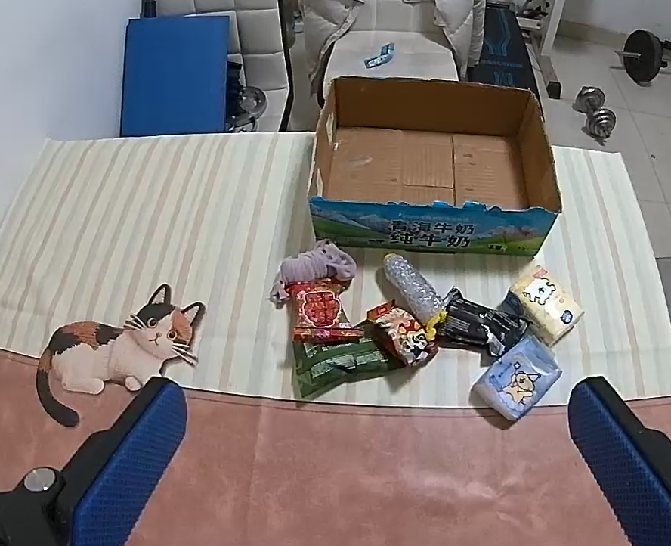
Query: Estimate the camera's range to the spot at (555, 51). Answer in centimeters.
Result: Roughly 197.1 cm
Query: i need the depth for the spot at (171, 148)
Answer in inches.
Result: Roughly 31.0 in
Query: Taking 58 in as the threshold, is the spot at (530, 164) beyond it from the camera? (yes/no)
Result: No
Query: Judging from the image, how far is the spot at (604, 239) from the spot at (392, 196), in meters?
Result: Roughly 0.348 m
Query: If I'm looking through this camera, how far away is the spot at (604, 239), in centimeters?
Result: Roughly 64.8 cm
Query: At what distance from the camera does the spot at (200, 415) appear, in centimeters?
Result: Roughly 55.9 cm
